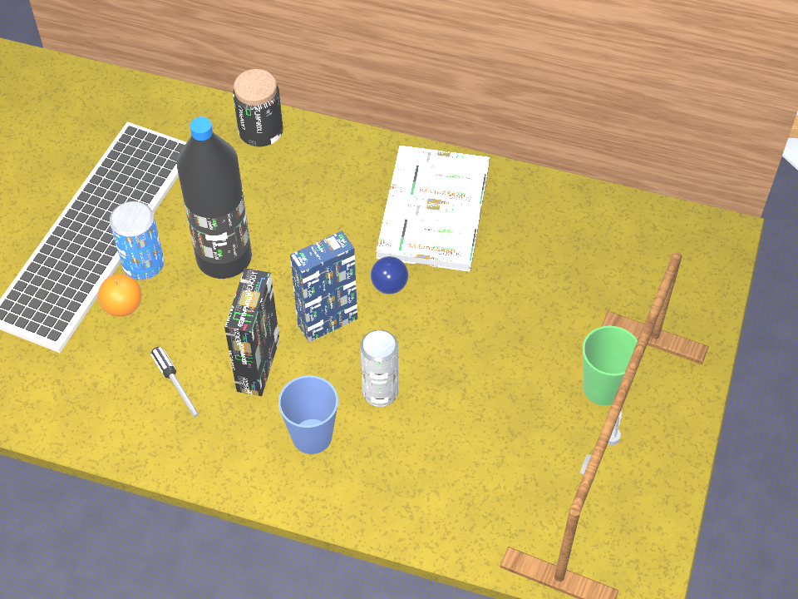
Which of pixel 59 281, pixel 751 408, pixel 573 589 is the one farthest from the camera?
pixel 751 408

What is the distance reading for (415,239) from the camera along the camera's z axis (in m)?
2.208

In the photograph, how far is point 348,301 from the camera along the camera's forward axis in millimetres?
2094

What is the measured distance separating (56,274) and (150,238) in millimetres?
174

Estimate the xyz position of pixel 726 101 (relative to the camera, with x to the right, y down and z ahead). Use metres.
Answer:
(0.538, -0.325, 2.310)

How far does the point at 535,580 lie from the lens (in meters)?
1.902

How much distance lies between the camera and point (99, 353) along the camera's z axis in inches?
83.19

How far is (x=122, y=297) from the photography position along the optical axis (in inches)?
82.87

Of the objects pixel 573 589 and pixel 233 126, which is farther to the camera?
pixel 233 126

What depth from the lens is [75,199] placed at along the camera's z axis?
88.95 inches

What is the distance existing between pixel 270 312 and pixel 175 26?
789 millimetres

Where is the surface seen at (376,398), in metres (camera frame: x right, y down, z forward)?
(-0.033, 0.144, 2.038)

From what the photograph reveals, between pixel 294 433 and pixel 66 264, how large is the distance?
495 millimetres

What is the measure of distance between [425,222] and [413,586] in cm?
83.9

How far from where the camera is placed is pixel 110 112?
93.75 inches

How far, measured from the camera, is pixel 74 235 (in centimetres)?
221.5
